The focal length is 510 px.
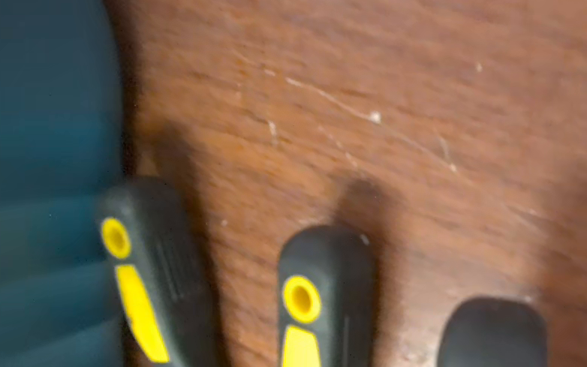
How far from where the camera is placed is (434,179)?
0.310 ft

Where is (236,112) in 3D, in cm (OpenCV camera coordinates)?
(-1.1, -1.5, 12.6)

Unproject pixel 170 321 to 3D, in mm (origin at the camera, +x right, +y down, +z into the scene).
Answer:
(-25, 29, 123)

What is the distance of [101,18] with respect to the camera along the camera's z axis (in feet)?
0.43

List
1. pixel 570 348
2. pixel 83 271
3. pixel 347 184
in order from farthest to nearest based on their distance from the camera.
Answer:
pixel 83 271 → pixel 347 184 → pixel 570 348

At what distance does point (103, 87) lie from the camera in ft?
0.42

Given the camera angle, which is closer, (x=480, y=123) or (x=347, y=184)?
(x=480, y=123)

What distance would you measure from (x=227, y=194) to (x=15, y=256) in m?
0.04

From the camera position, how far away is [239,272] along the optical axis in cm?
13.0

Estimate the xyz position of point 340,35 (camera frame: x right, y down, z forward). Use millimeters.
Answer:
(11, -28, 106)

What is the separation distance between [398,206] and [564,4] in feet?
0.15

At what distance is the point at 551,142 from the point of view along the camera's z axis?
0.08m

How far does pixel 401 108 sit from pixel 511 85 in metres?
0.02

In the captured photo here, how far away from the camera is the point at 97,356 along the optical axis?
0.462ft

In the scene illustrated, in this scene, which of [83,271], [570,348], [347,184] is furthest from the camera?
[83,271]

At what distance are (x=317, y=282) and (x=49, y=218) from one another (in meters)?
0.06

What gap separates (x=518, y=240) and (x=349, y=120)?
0.04m

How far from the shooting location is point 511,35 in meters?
0.08

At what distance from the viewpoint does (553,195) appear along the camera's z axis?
79mm

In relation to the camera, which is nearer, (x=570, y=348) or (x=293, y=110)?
(x=570, y=348)

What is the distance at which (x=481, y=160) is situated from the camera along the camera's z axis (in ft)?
0.29

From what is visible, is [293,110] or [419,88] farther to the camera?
[293,110]

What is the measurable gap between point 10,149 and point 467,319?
0.09m
